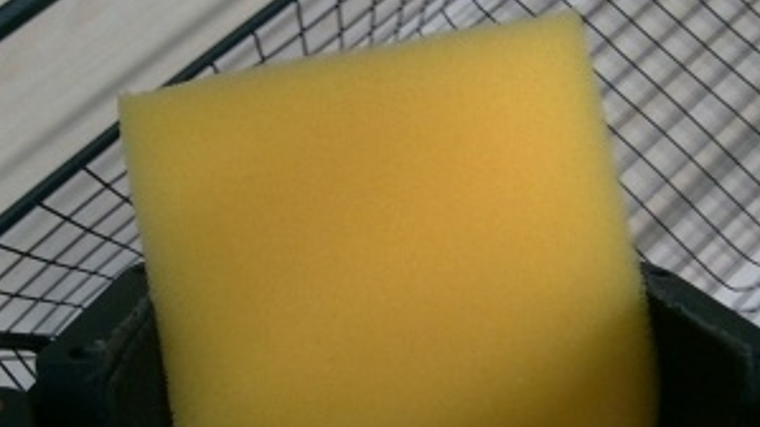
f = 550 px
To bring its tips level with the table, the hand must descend eight centimetres.
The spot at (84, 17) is zero centimetres above the table.
